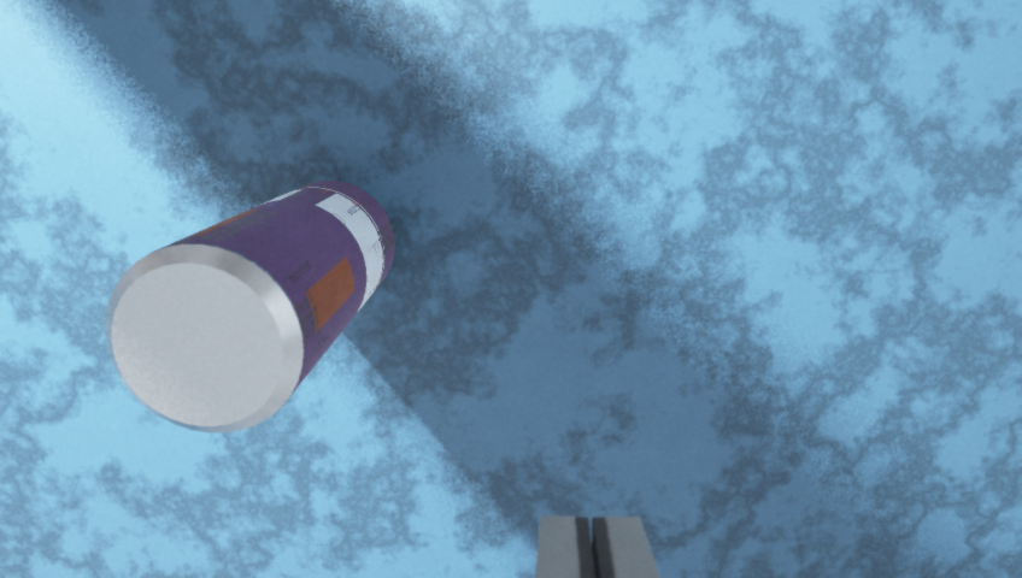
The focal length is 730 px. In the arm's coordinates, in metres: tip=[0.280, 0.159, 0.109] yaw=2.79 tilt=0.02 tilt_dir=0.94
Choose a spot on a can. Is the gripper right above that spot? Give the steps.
Can: at (246, 305)
Going straight down, the gripper lands at: (562, 283)
Error right in the picture ≈ -0.083 m
Error up in the picture ≈ 0.031 m (measured in the arm's xy plane; from this camera angle, the point appears below the landing spot)
Picture right, in the arm's axes = (cos(yaw), sin(yaw)) = (cos(2.79), sin(2.79)) = (-0.939, 0.344)
Picture up, in the arm's axes = (-sin(yaw), cos(yaw)) = (-0.344, -0.939)
Move = error right * picture right + error up * picture up = -0.083 * (-0.939, 0.344) + 0.031 * (-0.344, -0.939) = (0.067, -0.058) m
Target = tip + move = (0.280, 0.159) + (0.067, -0.058) = (0.347, 0.101) m
Length of the move = sqrt(0.067^2 + (-0.058)^2) = 0.089 m
Lined up (within 0.02 m)? 0.089 >= 0.02, so no
